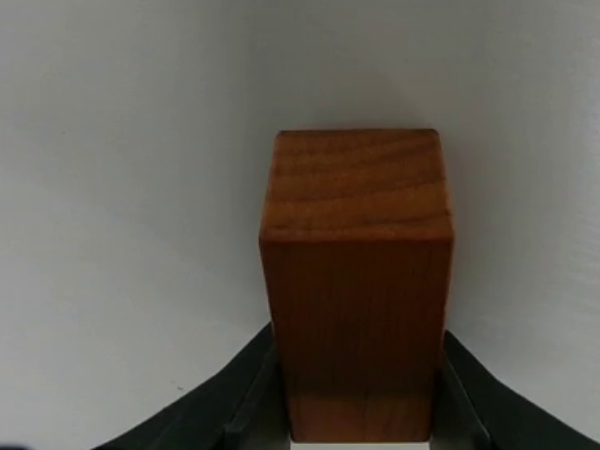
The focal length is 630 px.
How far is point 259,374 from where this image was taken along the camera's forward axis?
10.6 cm

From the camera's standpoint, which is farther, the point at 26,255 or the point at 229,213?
the point at 26,255

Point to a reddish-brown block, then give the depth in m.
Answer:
[357, 255], 0.092 m

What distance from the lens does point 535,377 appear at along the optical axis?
0.147m

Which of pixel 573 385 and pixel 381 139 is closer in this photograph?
pixel 381 139

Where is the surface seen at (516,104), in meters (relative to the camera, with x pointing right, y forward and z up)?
(0.037, 0.103, 0.020)

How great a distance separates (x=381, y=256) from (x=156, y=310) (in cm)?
9.7

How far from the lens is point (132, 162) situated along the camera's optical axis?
0.138 metres

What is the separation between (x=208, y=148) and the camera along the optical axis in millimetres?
129

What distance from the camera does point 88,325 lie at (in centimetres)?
18.8

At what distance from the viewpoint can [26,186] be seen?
153mm

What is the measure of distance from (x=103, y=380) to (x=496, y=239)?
0.462 feet

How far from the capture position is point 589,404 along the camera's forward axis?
0.485 ft

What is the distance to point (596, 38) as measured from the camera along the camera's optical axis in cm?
9.1

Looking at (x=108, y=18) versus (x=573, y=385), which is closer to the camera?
(x=108, y=18)

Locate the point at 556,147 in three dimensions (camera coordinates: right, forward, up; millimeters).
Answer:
(45, 105, 14)

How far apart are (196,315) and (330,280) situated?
0.081 metres

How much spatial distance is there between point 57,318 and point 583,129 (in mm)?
153
